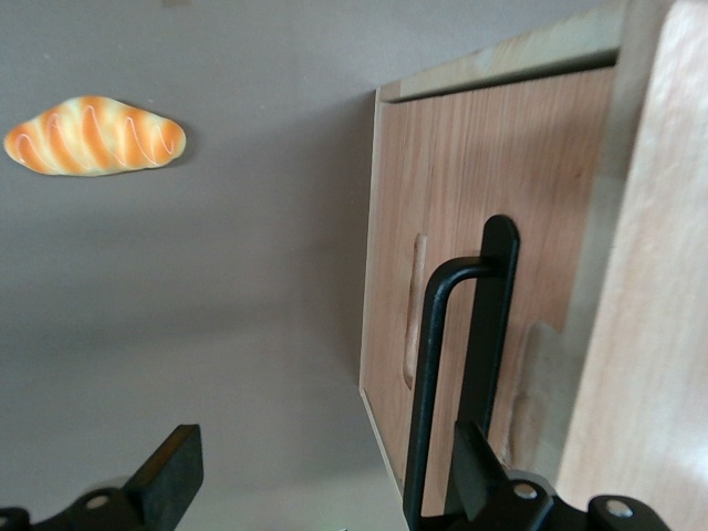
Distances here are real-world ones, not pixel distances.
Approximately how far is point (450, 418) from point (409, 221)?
147 mm

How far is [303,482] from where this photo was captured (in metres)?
0.540

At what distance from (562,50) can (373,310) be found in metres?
0.324

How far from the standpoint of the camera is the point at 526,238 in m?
0.182

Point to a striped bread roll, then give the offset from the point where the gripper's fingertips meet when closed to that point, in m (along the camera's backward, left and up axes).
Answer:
(94, 134), offset (-0.182, 0.201, 0.164)

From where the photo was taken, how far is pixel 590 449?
157mm

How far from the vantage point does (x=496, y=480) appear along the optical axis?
111mm

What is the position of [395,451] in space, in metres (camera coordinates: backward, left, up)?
(-0.374, -0.033, -0.157)

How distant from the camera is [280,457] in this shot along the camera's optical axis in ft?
1.708

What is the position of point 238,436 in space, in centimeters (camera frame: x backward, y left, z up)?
(-49.9, 13.9, -19.2)

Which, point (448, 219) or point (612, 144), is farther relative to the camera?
point (448, 219)

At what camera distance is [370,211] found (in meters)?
0.449

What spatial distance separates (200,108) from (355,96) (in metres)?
0.144

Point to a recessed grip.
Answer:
[415, 316]

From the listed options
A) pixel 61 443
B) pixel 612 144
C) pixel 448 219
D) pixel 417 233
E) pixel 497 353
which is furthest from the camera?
pixel 61 443

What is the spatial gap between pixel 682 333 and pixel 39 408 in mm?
543

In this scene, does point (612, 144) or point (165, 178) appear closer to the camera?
point (612, 144)

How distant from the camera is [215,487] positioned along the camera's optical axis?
51.6 cm

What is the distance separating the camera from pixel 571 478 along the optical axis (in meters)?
0.160
